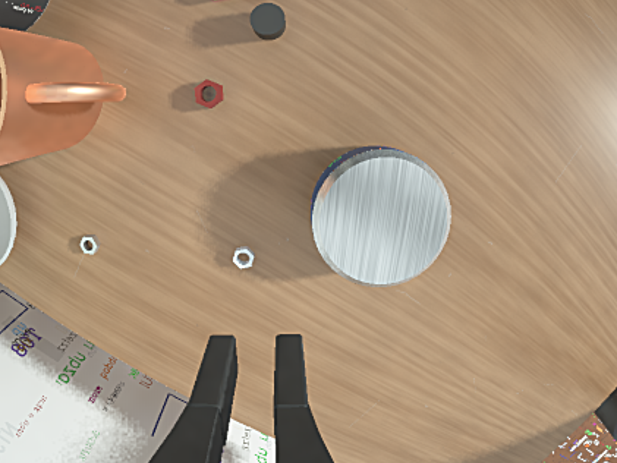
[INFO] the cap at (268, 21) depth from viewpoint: 20.4 cm
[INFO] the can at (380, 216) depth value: 22.3 cm
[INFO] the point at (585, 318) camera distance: 29.2 cm
